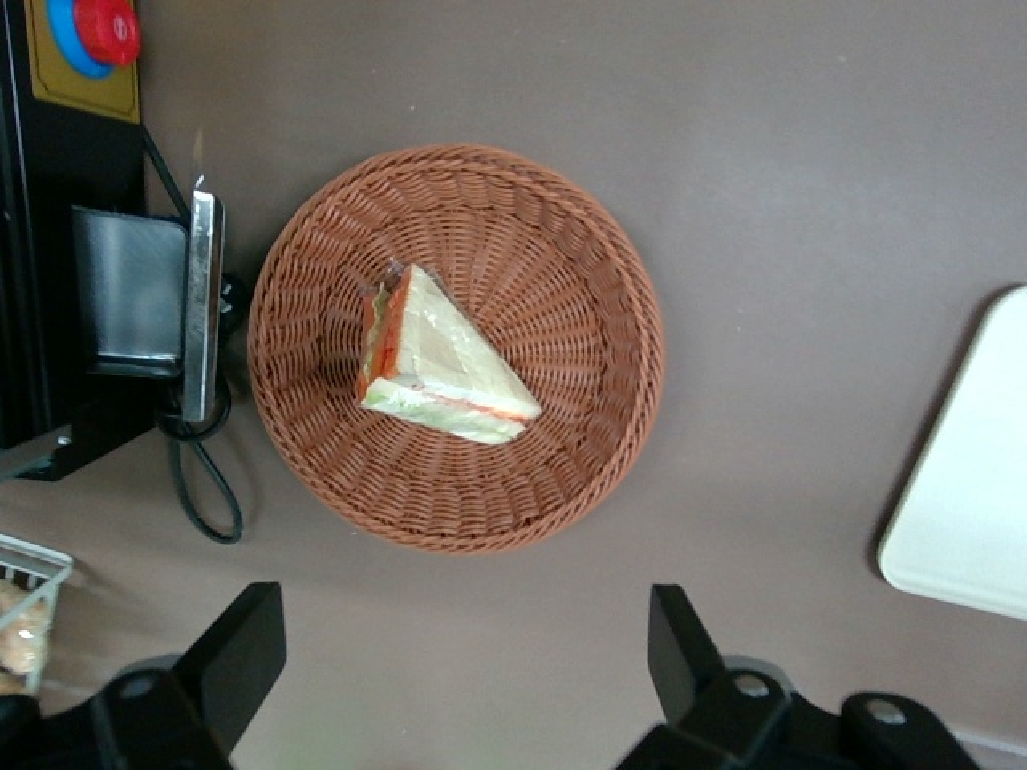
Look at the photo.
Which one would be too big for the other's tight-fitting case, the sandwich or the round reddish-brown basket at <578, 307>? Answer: The round reddish-brown basket
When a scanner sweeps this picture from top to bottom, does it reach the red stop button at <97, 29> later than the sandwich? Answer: No
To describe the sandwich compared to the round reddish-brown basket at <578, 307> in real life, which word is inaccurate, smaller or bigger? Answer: Bigger
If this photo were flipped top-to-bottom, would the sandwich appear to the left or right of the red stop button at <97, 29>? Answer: Right
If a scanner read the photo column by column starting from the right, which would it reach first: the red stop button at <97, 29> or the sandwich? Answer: The sandwich
